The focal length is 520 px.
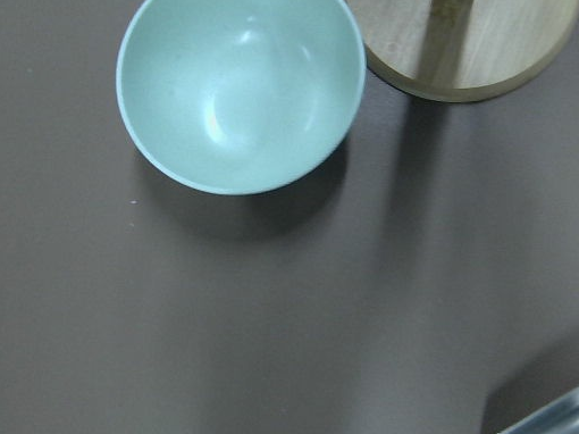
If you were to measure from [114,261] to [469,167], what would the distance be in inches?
9.02

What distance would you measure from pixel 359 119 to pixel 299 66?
1.98 inches

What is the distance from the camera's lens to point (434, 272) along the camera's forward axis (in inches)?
12.31

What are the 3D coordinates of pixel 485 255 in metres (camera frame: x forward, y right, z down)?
(0.310, 0.117, 0.023)

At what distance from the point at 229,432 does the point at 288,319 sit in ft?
0.25

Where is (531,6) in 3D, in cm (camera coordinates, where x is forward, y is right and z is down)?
(31.4, 14.8, -12.9)

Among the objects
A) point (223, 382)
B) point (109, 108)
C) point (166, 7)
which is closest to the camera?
point (166, 7)

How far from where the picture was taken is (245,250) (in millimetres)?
327

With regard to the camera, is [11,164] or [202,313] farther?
[11,164]

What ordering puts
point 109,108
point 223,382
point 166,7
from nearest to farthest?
point 166,7
point 223,382
point 109,108

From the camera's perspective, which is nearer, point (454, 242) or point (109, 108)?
point (454, 242)

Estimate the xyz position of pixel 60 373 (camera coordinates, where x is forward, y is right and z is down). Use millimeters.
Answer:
(332, -142, 97)

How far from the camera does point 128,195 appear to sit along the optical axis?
34.0cm

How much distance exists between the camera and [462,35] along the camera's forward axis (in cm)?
31.7

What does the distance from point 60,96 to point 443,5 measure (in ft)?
0.83

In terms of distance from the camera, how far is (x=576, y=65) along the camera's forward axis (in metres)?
0.32

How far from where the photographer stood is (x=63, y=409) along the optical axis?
1.082 feet

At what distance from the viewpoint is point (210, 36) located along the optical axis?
0.32 meters

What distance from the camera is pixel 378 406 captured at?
0.31 meters

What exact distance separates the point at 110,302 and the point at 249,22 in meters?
0.20

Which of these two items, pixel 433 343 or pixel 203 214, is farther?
pixel 203 214

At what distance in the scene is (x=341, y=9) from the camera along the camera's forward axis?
0.925 ft
